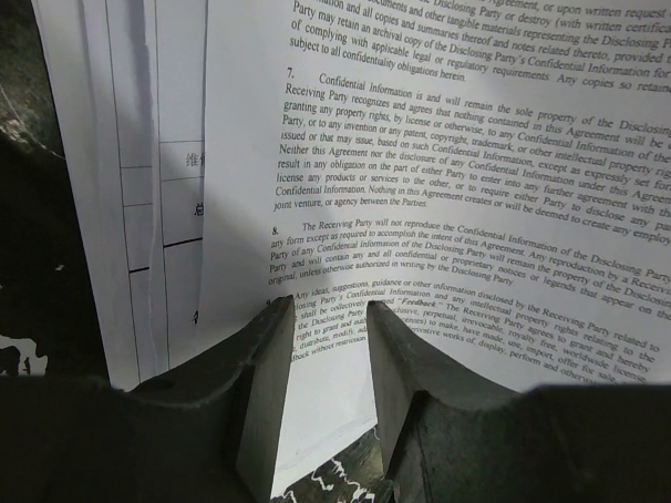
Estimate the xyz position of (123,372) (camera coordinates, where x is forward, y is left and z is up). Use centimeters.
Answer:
(11.8, 5.9, -3.3)

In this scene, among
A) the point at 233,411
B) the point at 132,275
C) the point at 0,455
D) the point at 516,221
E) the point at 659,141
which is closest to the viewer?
the point at 0,455

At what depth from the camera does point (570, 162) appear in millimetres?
146

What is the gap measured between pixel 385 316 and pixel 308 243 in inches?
1.54

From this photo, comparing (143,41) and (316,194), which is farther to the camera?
(316,194)

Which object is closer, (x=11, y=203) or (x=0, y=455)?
(x=0, y=455)

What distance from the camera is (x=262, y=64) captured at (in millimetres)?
114

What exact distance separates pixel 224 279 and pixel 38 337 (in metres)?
0.048

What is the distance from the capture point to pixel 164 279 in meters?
0.117

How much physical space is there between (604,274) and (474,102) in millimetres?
75

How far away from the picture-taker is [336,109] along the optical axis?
133 millimetres

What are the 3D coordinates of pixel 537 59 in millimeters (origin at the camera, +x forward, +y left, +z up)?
(139, -66, 62)

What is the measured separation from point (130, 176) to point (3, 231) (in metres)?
0.028

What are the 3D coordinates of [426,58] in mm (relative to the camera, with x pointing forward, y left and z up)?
(140, -30, 63)

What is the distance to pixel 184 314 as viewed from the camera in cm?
12.5

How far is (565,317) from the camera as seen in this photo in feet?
0.524

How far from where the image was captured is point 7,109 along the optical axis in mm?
84

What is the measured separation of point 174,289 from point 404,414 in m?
0.080

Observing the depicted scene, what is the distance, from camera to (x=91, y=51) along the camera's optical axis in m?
0.090

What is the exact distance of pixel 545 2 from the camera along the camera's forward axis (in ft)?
0.441

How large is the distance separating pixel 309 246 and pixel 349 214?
1.9 centimetres

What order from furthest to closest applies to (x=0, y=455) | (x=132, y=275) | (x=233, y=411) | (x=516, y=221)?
(x=516, y=221)
(x=132, y=275)
(x=233, y=411)
(x=0, y=455)

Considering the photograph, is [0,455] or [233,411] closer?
[0,455]
